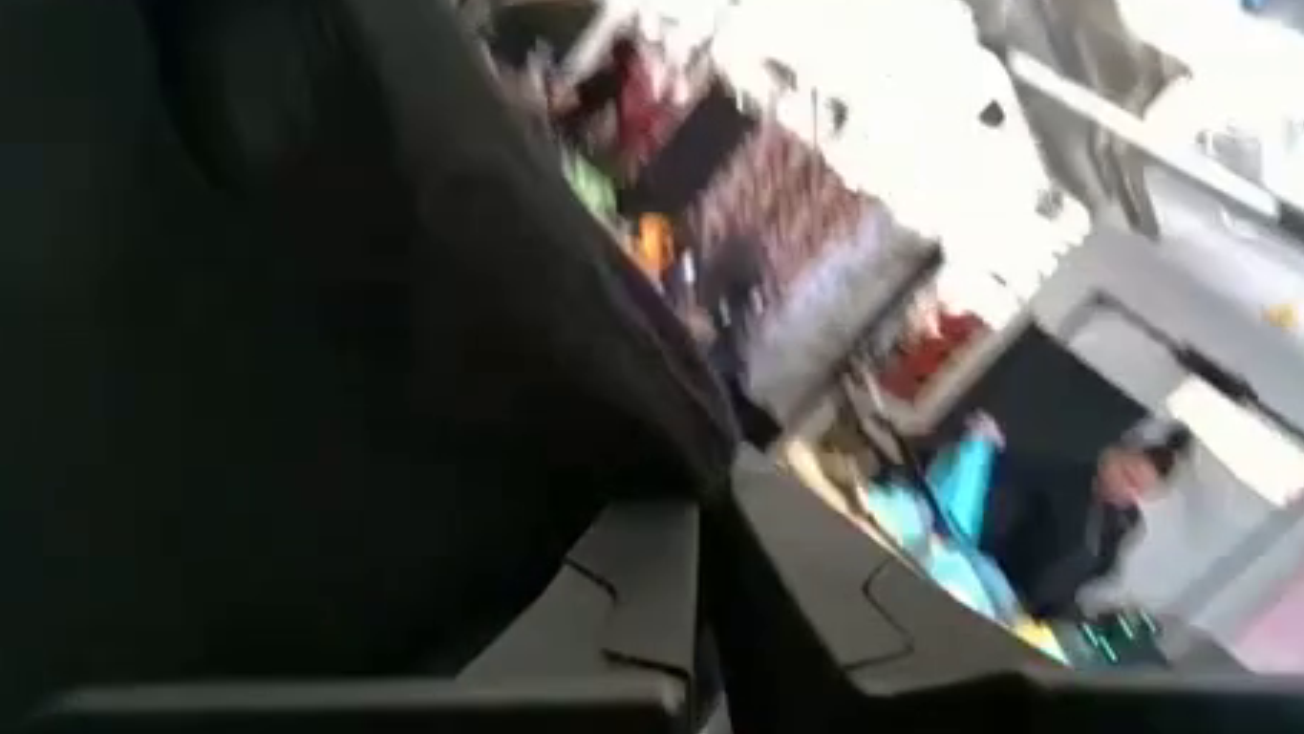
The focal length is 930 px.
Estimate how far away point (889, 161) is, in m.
4.025
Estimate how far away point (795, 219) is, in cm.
400.0
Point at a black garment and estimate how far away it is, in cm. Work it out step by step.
Position in the image: (1056, 534)
Endpoints: (994, 471), (1101, 578)
Apparent size = √((1101 - 994)² + (578 - 471)²) = 151 px
Actual size ≈ 52.8 cm
Distance from the camera = focal length · actual size / apparent size = 930 · 52.8 / 151 = 325.2 cm
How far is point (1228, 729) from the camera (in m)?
0.035
